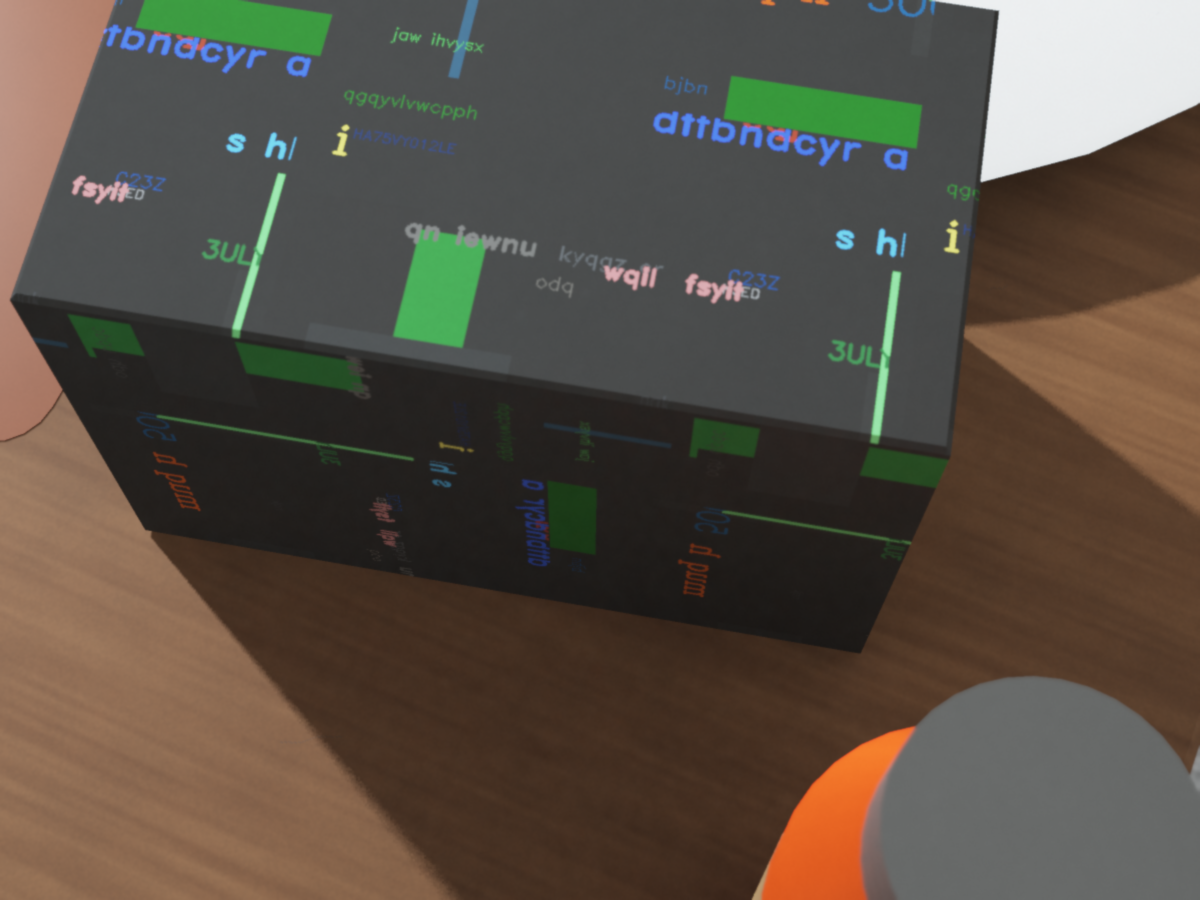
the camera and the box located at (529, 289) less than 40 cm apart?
yes
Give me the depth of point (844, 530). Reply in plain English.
It's 25.9 cm away.
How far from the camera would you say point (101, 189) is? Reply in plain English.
It's about 24.5 cm away.
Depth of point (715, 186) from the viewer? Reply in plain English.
24.6 cm.
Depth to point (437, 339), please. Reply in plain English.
It's 23.6 cm away.
